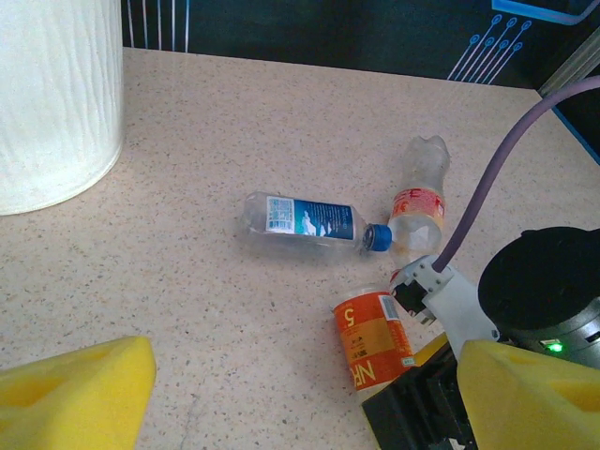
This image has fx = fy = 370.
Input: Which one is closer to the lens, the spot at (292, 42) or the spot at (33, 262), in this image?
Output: The spot at (33, 262).
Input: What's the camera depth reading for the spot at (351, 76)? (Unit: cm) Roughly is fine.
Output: Its depth is about 63 centimeters.
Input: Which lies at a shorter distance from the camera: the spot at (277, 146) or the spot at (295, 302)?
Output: the spot at (295, 302)
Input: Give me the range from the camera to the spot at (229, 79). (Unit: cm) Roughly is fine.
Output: Looks like 54 centimeters.
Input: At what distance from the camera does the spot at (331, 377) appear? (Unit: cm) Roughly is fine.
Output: About 34 centimeters.
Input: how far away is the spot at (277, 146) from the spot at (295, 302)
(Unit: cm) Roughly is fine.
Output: I get 22 centimeters.
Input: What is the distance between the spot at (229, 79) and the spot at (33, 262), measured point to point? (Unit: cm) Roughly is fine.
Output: It's about 35 centimeters.
